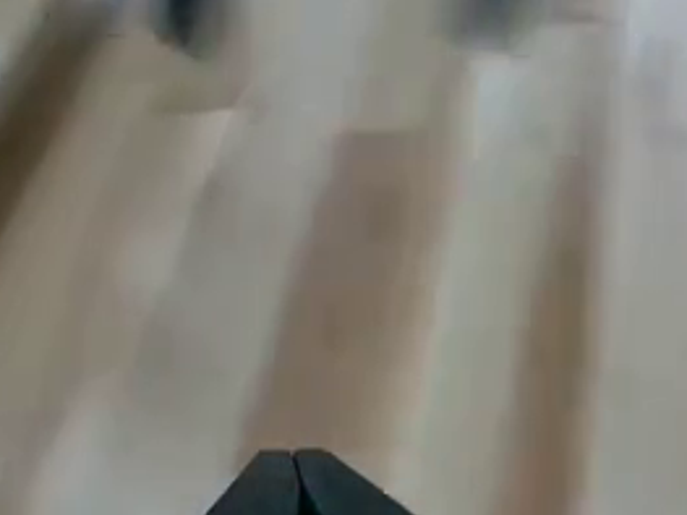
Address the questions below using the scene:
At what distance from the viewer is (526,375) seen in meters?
0.22

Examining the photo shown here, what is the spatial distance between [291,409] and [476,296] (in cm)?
6.0

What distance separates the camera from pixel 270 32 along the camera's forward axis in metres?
0.36

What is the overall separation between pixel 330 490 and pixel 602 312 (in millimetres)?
154

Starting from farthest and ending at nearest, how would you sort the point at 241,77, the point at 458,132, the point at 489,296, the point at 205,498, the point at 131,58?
the point at 131,58 → the point at 241,77 → the point at 458,132 → the point at 489,296 → the point at 205,498

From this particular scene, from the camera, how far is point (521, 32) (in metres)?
0.31

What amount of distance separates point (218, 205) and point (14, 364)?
0.289 ft

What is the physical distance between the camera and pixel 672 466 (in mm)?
197

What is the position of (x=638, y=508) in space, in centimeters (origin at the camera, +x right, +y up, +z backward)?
(6.4, -5.6, -19.2)

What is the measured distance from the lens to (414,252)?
258mm

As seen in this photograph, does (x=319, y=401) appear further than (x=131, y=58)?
No

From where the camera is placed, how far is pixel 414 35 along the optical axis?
0.33 meters

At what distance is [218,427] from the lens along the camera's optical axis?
0.760 ft

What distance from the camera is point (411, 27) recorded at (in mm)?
333

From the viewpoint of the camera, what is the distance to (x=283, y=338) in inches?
9.76

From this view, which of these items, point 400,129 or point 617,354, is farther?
point 400,129

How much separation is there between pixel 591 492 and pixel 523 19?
0.599 ft

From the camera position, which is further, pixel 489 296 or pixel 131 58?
pixel 131 58

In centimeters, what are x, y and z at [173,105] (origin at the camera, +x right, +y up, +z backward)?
(-6.9, 6.0, -34.0)

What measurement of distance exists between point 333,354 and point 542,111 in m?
0.11

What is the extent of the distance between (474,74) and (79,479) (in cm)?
18.8

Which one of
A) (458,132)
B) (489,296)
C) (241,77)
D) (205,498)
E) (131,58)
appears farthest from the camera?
(131,58)

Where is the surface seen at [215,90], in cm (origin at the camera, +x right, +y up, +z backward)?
(-5.2, 6.6, -34.0)
